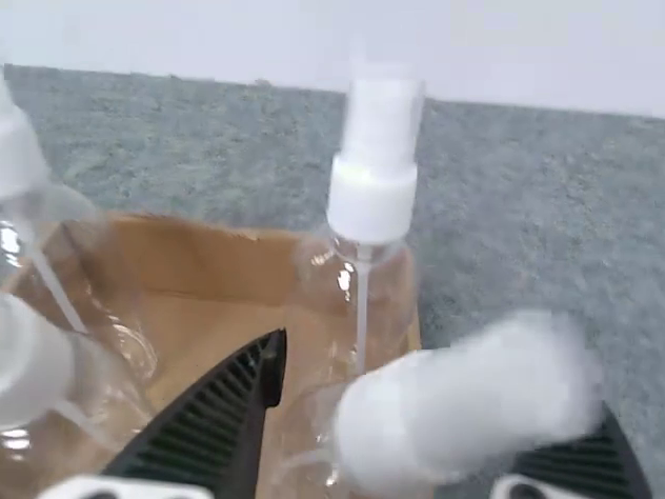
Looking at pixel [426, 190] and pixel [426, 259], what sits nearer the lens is pixel [426, 259].
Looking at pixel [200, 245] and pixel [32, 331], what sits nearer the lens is pixel [32, 331].
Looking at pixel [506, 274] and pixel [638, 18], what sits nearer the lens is pixel [506, 274].
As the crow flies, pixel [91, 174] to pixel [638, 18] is 38.9 centimeters.
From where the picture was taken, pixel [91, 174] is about 30.0 centimeters away.
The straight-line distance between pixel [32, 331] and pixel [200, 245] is 12.0 centimeters.
